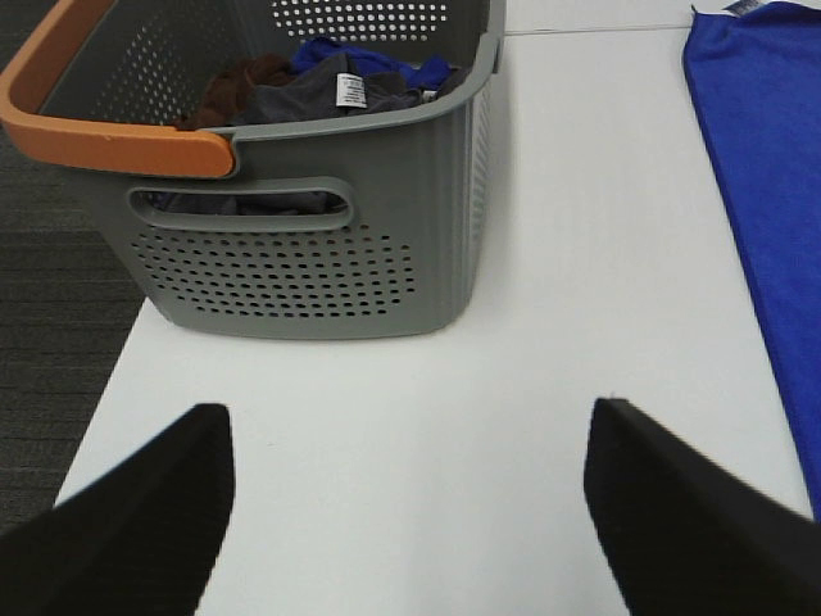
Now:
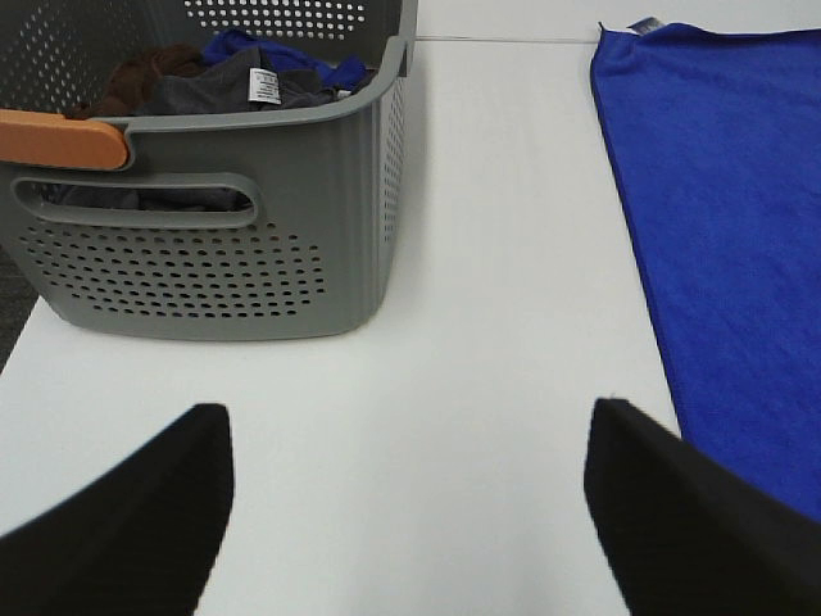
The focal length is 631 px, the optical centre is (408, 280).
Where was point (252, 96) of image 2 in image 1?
[339, 101]
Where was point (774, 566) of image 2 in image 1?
on the gripper
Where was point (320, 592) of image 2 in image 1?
[417, 588]
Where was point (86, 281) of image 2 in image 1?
[191, 284]
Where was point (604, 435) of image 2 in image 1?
on the gripper
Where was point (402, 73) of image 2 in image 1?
[494, 70]
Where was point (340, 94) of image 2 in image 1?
[425, 94]
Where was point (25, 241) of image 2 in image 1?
[136, 247]
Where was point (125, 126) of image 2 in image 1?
[231, 135]
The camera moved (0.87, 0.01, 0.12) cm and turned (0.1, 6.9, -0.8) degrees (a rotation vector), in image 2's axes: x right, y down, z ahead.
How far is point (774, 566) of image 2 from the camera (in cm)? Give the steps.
Match in image 1: it moves with the camera, so can't triangulate
Depth by eye: about 6.7 cm
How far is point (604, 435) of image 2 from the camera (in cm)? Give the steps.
Match in image 1: it moves with the camera, so can't triangulate
Depth by eye: about 11.1 cm
